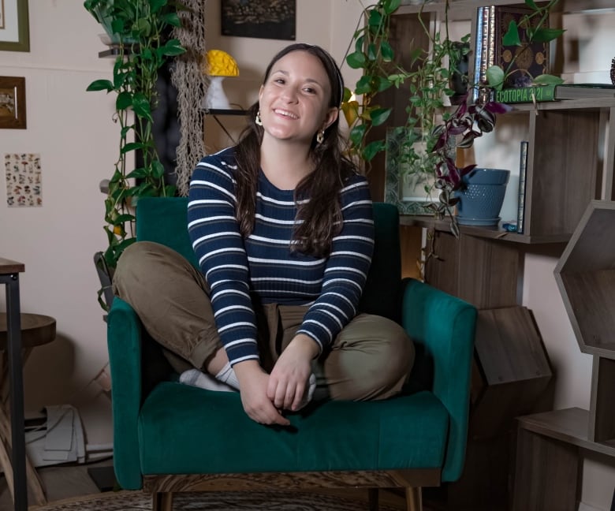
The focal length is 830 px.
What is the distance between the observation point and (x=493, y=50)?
217cm

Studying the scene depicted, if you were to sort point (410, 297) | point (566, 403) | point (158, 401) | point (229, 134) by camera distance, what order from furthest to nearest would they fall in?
point (229, 134)
point (566, 403)
point (410, 297)
point (158, 401)

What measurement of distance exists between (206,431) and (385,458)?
37 cm

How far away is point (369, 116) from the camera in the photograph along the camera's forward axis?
8.32 feet

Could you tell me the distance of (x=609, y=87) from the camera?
199cm

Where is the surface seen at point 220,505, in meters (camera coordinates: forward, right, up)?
(2.37, -0.25, -0.71)

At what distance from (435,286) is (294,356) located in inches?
35.2

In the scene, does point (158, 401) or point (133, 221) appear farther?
point (133, 221)

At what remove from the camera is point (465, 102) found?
7.22 feet

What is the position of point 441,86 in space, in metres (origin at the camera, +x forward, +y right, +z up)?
(2.37, 0.38, 0.48)

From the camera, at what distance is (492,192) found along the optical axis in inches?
87.8

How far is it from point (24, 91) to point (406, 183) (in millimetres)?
1256

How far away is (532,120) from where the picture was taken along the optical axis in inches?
82.0

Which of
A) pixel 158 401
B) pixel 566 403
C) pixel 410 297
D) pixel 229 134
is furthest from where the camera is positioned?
pixel 229 134

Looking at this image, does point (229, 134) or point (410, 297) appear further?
point (229, 134)

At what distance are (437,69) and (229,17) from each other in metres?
0.88

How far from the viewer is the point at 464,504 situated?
7.77 ft

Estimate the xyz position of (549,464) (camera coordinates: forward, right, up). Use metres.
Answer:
(2.24, 0.65, -0.57)

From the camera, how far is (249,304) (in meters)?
1.76

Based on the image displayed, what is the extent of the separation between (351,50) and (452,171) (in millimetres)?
986

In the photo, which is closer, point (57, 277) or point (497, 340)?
point (497, 340)

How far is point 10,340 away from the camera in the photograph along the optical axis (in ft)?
6.75

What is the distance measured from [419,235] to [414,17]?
0.69 m
